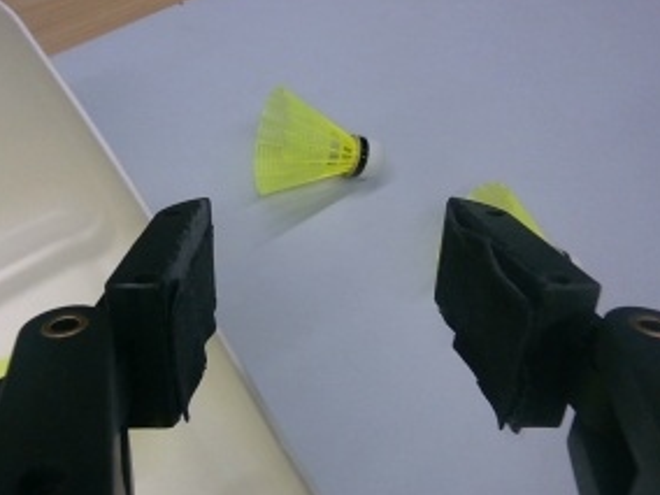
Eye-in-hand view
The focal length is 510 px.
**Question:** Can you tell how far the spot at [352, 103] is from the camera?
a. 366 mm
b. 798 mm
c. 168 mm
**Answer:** a

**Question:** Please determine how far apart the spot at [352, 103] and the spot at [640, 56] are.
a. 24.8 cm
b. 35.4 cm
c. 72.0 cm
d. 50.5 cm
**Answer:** a

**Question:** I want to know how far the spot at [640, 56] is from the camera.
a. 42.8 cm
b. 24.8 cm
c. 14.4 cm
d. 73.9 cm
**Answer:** a

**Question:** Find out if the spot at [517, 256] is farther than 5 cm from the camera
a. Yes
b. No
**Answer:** a

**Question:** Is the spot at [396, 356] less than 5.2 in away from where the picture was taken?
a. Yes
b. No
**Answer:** b

